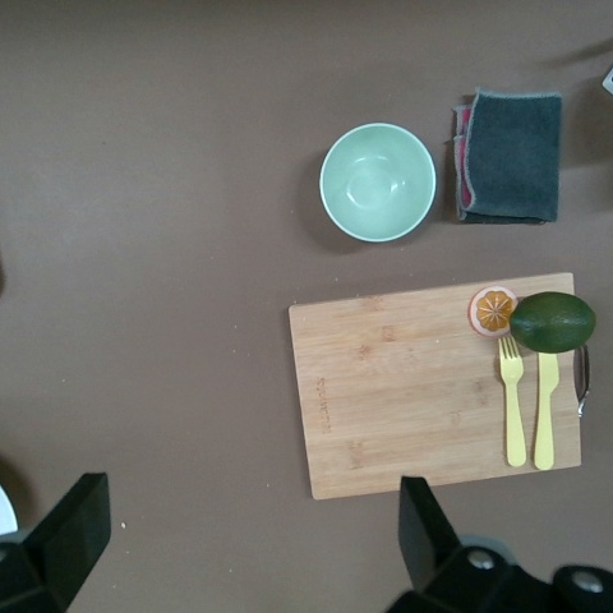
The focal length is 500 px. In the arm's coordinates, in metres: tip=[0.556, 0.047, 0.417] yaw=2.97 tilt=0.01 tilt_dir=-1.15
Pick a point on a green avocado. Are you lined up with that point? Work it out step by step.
Green avocado: pixel (551, 322)
Spot straight below the gripper: (282, 322)
Offset right in the picture ≈ 0.281 m
Offset up in the picture ≈ 0.006 m
Picture right, in the arm's axes = (cos(yaw), sin(yaw)) = (cos(2.97), sin(2.97)) = (-0.985, 0.171)
Picture up, in the arm's axes = (-sin(yaw), cos(yaw)) = (-0.171, -0.985)
Move = offset right × picture right + offset up × picture up = 0.281 × (-0.985, 0.171) + 0.006 × (-0.171, -0.985) = (-0.278, 0.042) m
Target = tip + move = (0.556, 0.047) + (-0.278, 0.042) = (0.278, 0.089) m
Length of the move = √((-0.278)² + 0.042²) = 0.281 m
Lined up (within 0.02 m)? 0.281 ≥ 0.02, so no
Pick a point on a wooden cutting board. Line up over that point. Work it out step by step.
Wooden cutting board: pixel (400, 386)
Spot straight below the gripper: (282, 322)
Offset right in the picture ≈ 0.137 m
Offset up in the picture ≈ -0.076 m
Picture right, in the arm's axes = (cos(yaw), sin(yaw)) = (cos(2.97), sin(2.97)) = (-0.985, 0.171)
Picture up, in the arm's axes = (-sin(yaw), cos(yaw)) = (-0.171, -0.985)
Move = offset right × picture right + offset up × picture up = 0.137 × (-0.985, 0.171) + (-0.076) × (-0.171, -0.985) = (-0.122, 0.098) m
Target = tip + move = (0.556, 0.047) + (-0.122, 0.098) = (0.434, 0.145) m
Length of the move = √((-0.122)² + 0.098²) = 0.156 m
Lined up before the move (within 0.02 m)? 0.156 ≥ 0.02, so no
